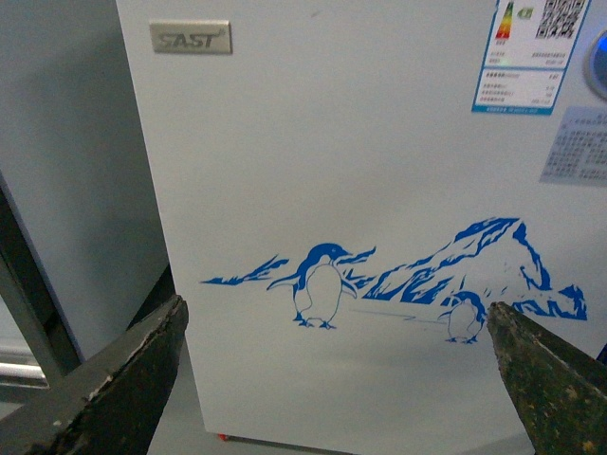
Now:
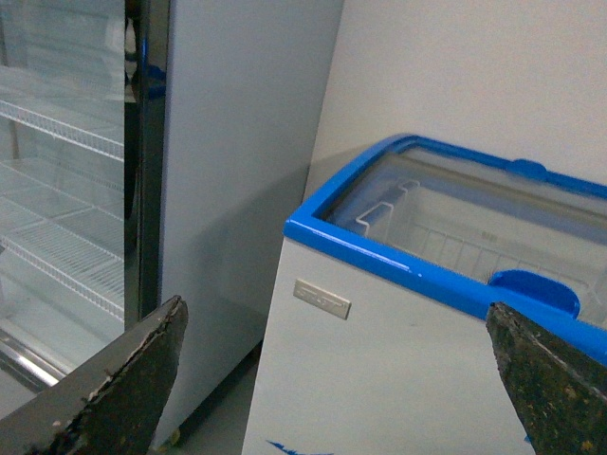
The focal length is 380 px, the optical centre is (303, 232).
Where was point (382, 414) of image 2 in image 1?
[309, 311]
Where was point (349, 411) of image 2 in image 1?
[280, 321]
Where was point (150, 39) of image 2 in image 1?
out of view
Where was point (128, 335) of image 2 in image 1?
on the gripper
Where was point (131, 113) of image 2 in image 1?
out of view
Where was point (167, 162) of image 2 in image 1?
out of view
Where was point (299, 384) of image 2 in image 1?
[225, 316]
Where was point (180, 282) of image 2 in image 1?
[69, 265]
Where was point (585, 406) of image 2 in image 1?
on the gripper
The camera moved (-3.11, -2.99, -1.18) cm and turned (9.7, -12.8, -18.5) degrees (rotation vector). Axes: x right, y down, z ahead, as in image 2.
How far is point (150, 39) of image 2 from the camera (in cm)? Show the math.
In image 1: out of view, so can't triangulate
Depth ≈ 44.7 cm
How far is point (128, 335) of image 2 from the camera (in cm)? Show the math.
In image 1: it moves with the camera, so can't triangulate
Depth ≈ 8.0 cm
